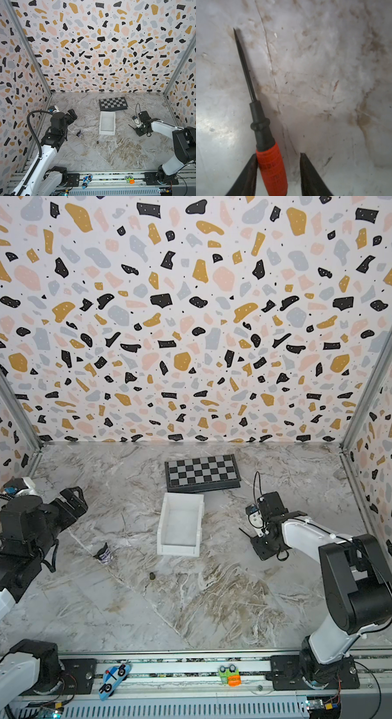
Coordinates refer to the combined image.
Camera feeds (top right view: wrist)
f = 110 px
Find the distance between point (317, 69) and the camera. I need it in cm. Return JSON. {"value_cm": 9.2}
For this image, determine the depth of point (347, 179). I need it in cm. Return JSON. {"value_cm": 11.9}
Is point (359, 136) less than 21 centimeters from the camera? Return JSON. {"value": true}
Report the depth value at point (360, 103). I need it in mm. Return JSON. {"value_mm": 106}
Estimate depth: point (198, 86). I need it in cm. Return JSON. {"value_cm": 7.3}
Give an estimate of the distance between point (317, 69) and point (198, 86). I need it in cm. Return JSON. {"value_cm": 9.1}
